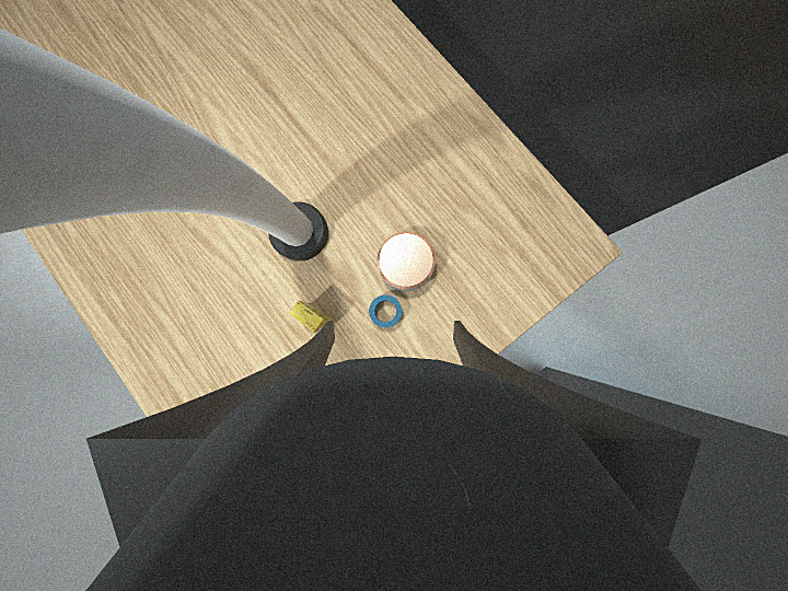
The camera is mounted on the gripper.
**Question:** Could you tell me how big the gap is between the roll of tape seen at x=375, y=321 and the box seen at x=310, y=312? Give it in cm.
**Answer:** 5.8 cm

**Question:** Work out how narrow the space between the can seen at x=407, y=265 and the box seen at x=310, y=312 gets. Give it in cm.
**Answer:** 9.9 cm

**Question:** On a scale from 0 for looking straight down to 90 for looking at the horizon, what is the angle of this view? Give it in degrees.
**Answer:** 6 degrees

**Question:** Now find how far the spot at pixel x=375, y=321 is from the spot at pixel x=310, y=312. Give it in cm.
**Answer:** 9.5 cm

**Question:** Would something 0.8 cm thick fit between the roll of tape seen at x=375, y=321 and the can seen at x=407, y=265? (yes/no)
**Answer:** Yes

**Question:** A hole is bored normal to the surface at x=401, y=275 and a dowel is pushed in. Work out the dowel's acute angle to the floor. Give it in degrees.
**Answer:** 90 degrees

